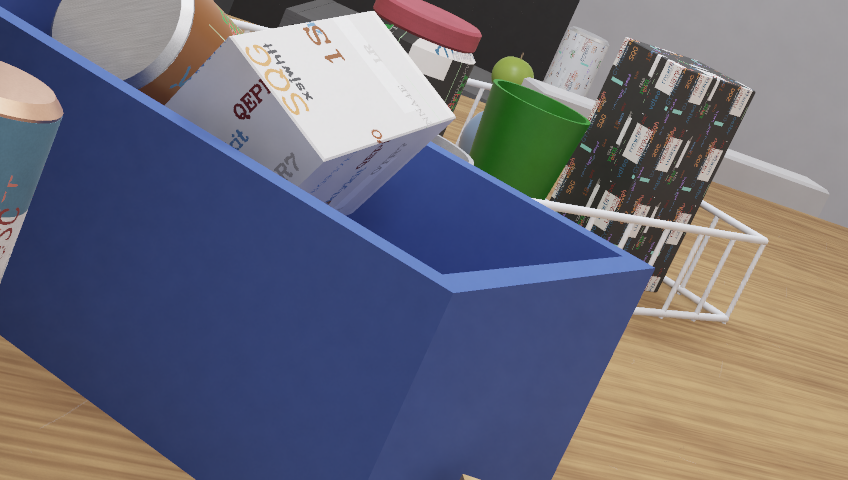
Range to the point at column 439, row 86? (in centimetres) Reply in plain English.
103.0 cm, roughly.

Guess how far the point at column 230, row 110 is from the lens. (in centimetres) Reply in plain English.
The camera is 63.5 cm from the point at column 230, row 110.

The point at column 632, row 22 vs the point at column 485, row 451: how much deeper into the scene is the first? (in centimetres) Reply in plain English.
324.7 cm behind.

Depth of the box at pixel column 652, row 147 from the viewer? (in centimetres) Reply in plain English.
About 113.3 cm from the camera.

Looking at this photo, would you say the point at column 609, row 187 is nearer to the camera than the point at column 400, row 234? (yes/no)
No

